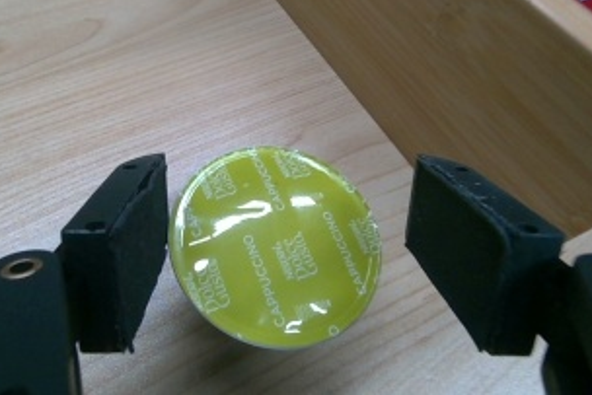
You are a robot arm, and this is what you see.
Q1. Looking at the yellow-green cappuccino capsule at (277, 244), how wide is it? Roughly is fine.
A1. About 4 centimetres.

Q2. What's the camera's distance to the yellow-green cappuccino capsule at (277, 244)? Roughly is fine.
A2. About 9 centimetres.

